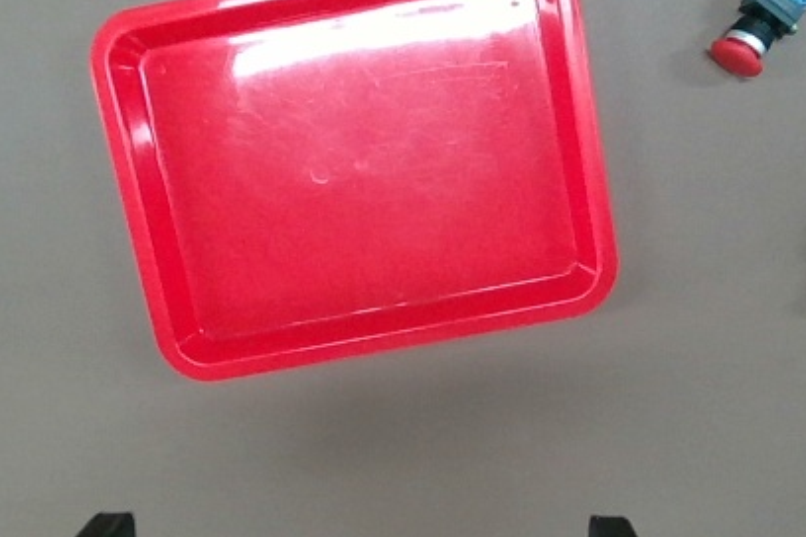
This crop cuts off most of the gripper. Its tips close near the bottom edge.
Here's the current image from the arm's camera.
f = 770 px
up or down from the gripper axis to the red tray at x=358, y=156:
up
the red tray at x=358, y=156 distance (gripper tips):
40 centimetres
